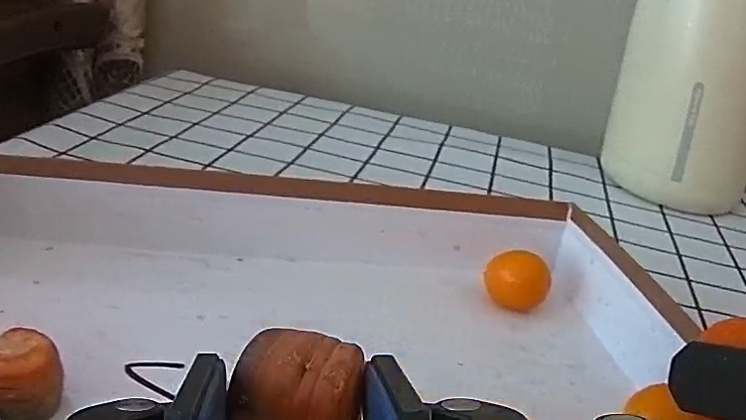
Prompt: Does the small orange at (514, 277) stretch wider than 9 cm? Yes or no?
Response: No

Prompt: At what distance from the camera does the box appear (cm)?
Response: 36.2 cm

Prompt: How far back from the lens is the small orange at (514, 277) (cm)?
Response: 35.5 cm

